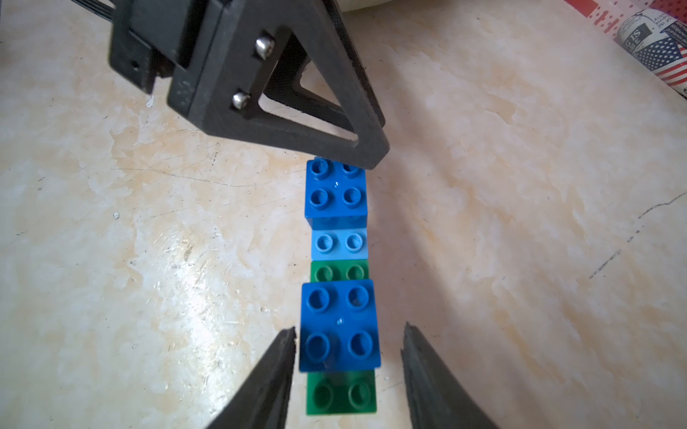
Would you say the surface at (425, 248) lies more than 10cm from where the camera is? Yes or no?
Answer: yes
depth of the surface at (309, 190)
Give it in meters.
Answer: 0.127
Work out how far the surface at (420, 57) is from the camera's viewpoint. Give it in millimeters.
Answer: 296
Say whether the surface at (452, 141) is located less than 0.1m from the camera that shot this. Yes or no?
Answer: no
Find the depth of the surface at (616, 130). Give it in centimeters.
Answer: 25.8
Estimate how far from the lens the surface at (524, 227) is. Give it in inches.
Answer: 8.6
